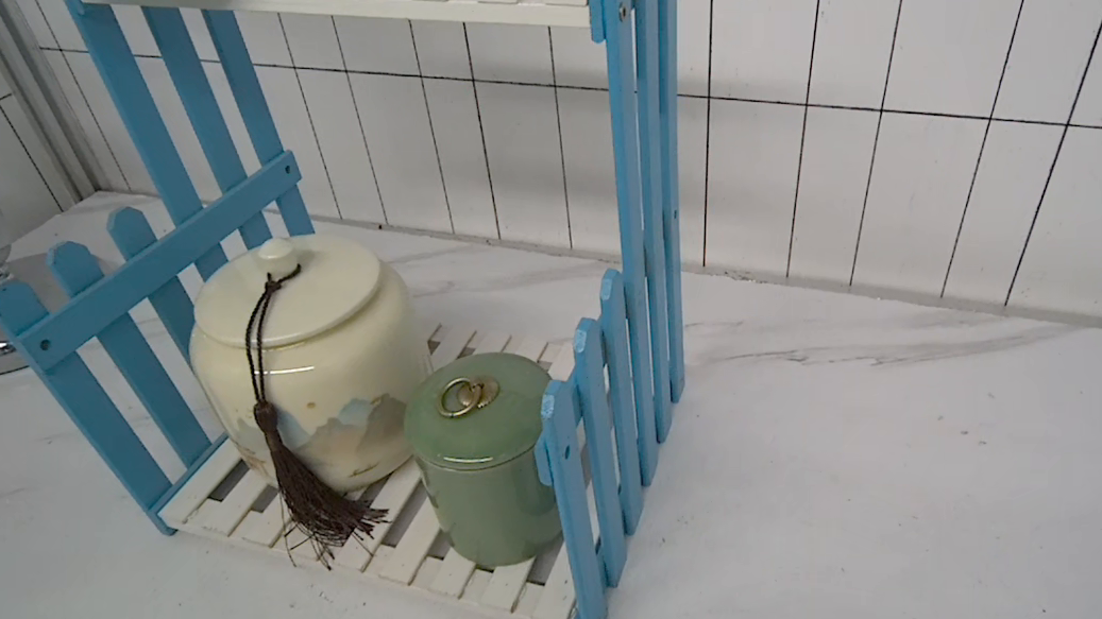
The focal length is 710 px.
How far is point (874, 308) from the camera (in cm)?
59.1
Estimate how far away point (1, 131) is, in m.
0.758
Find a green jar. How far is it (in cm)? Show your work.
Pixel: (471, 417)
Edges: (473, 354), (490, 567)
Apparent size = √((490 - 473)² + (567 - 354)²) = 214 px
True size ≈ 11.2 cm
Depth = focal length · true size / apparent size = 710 · 11.2 / 214 = 37.2 cm
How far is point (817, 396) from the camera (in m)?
0.520
